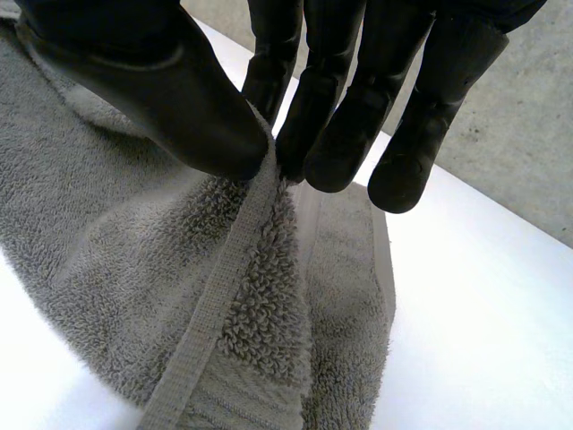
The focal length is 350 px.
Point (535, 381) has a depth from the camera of 26 centimeters.
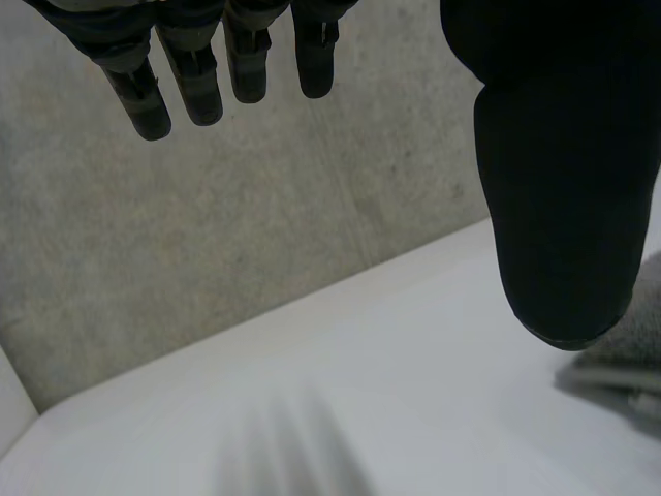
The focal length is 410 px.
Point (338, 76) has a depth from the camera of 68 centimeters.
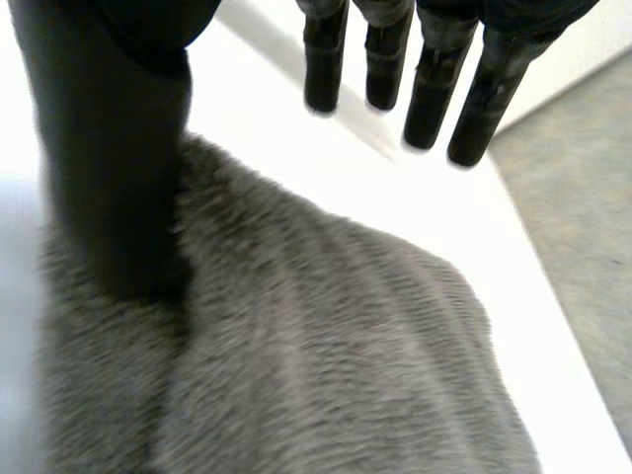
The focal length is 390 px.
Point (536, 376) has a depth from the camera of 43 centimeters.
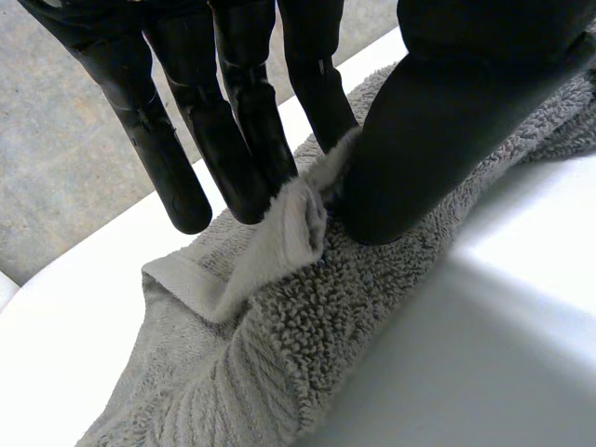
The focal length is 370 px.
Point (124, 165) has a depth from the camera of 58 centimeters.
